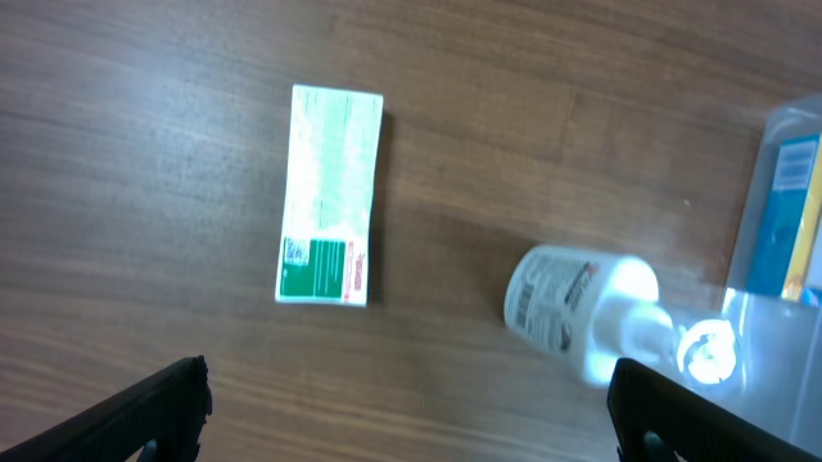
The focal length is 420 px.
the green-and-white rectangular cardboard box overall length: 12 centimeters
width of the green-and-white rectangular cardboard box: 5 centimeters
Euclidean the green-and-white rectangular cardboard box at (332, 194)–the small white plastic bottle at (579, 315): 14 centimeters
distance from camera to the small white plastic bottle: 19 centimeters
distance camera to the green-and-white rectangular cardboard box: 23 centimeters
